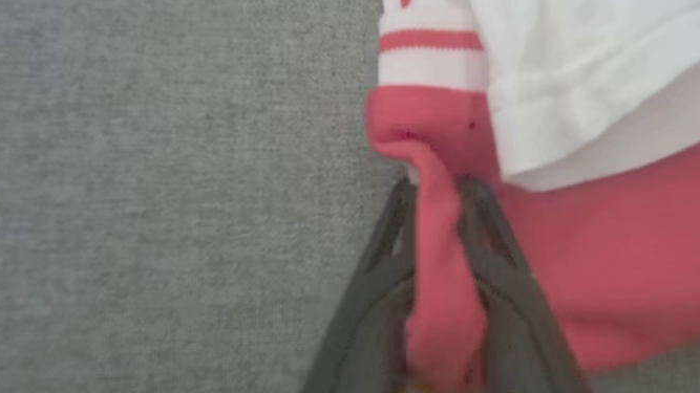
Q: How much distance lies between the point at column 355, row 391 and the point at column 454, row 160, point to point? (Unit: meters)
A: 0.052 m
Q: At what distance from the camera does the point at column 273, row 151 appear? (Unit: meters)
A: The camera is 0.111 m from the point at column 273, row 151.
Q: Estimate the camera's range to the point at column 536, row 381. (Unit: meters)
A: About 0.063 m from the camera.
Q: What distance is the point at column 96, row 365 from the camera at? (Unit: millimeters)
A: It's about 100 mm away.
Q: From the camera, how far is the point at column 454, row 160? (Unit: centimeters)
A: Roughly 10.2 cm from the viewpoint.
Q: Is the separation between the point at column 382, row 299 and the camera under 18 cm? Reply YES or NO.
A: YES
